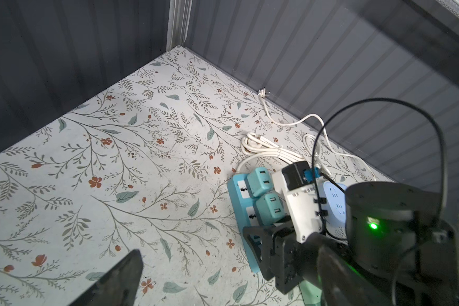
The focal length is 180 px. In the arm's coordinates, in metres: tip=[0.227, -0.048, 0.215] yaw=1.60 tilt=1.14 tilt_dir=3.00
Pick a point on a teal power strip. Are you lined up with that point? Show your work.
Teal power strip: pixel (236, 191)
Where the gripper would land if it went straight down: (176, 285)
Gap right in the image ≈ 0.083 m
Gap up in the image ≈ 0.135 m
Image right, in the arm's axes = (cos(yaw), sin(yaw)) = (cos(1.60), sin(1.60)) = (-0.029, 1.000)
Image up, in the arm's axes = (-sin(yaw), cos(yaw)) = (-1.000, -0.029)
Move = gap right · image right + gap up · image up = 0.083 · (-0.029, 1.000) + 0.135 · (-1.000, -0.029) = (-0.137, 0.079) m
Goal = tip + move = (0.227, -0.048) + (-0.137, 0.079) = (0.090, 0.031) m
Distance to move = √((-0.137)² + 0.079²) = 0.158 m
Lined up (within 0.02 m)? 0.158 ≥ 0.02, so no
